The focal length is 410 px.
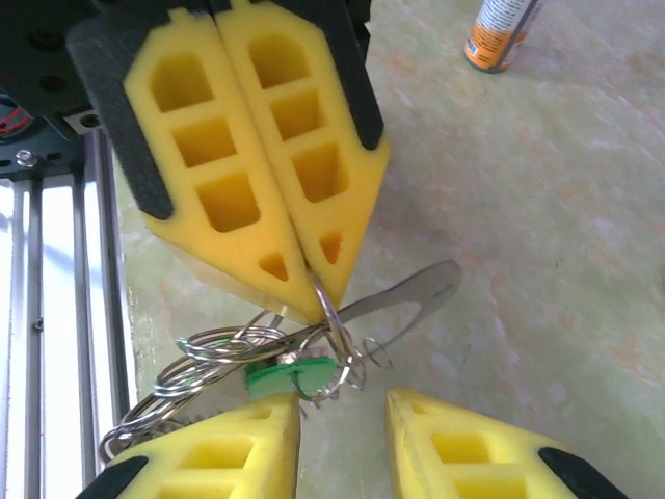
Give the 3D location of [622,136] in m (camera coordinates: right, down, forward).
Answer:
(0.294, -0.116, 0.409)

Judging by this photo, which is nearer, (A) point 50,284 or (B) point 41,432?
(B) point 41,432

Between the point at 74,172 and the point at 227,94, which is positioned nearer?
the point at 227,94

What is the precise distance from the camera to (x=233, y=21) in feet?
0.253

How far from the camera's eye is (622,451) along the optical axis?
0.899 ft

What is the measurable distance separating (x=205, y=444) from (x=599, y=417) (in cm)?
30.9

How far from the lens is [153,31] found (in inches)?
2.92

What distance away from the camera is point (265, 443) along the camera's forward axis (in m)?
0.068

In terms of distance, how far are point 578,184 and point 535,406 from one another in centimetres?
21.3

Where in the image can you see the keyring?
(218, 343)

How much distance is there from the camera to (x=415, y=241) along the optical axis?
12.90 inches

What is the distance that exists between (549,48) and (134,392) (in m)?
0.534

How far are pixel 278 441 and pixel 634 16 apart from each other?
0.672 metres

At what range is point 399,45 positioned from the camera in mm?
432

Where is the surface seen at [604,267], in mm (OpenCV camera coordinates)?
(226, 15, 338)

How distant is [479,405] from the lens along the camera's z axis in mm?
277

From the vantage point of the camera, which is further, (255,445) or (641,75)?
(641,75)

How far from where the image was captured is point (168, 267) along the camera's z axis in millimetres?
294
